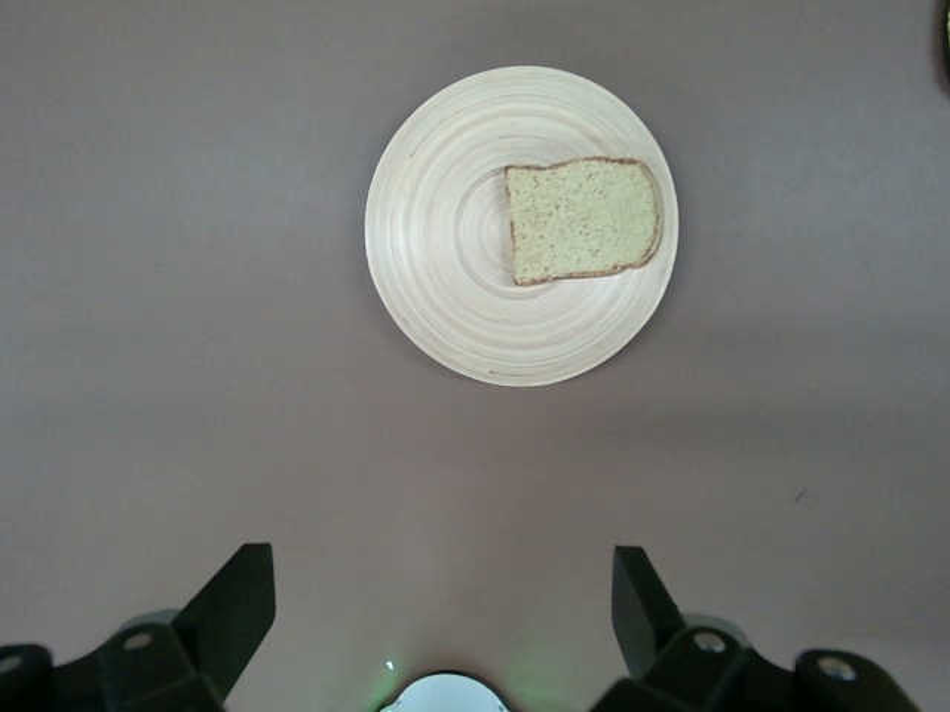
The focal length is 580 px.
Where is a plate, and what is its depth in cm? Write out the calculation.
Pixel: (437, 214)
Endpoints: (521, 67), (521, 384)
Size in pixels = 384 - 67 = 317 px
Real size ~ 30.2 cm
Distance = focal length * real size / size in pixels = 580 * 30.2 / 317 = 55.3 cm
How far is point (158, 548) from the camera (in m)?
0.69
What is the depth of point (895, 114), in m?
0.55
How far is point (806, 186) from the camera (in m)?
0.56
